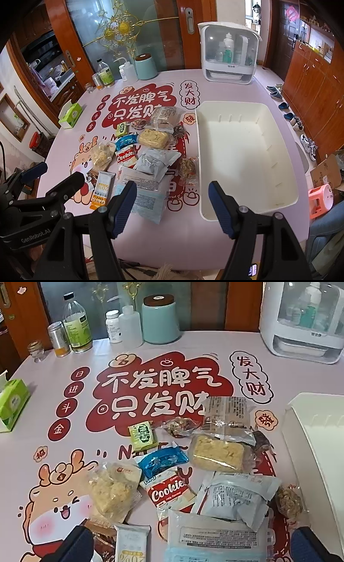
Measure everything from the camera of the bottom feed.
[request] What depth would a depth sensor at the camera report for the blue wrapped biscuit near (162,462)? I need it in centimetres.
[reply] 37.6
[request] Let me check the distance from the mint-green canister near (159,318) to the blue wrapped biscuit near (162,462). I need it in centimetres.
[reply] 42.9
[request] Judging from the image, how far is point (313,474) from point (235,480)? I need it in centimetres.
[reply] 11.9
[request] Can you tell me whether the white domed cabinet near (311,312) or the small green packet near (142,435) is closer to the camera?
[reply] small green packet
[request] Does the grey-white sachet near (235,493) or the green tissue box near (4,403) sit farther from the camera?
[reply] green tissue box
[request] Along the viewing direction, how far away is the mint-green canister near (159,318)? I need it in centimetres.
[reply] 62.0
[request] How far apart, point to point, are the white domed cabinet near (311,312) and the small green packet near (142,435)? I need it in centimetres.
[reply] 55.0
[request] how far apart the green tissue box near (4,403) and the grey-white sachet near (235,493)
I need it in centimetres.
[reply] 53.1
